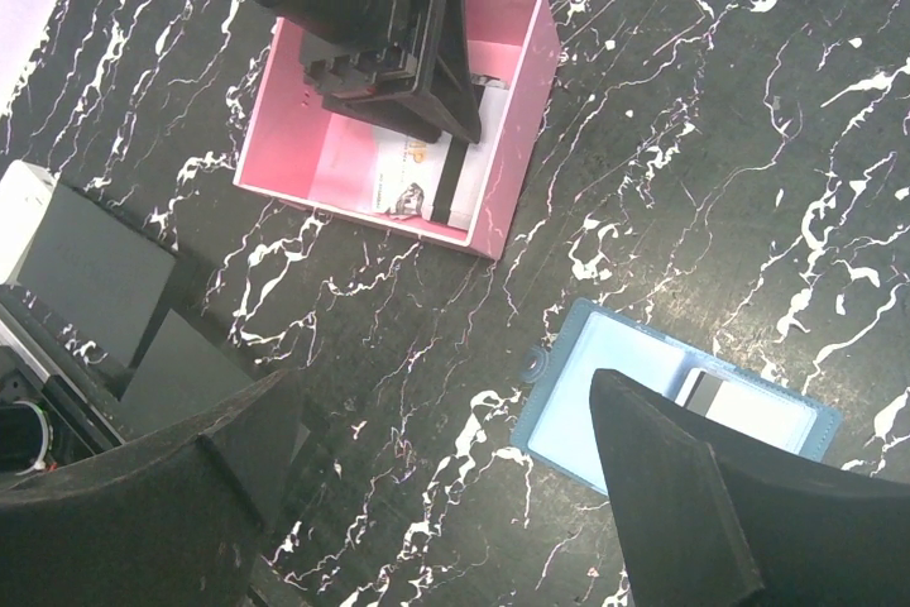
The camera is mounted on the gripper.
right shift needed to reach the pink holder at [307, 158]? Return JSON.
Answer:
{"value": false}
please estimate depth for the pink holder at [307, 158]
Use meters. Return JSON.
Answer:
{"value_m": 0.407}
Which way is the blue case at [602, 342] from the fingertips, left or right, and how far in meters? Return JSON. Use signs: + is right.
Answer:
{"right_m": 0.094}
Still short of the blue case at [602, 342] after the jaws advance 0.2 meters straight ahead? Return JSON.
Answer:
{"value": false}
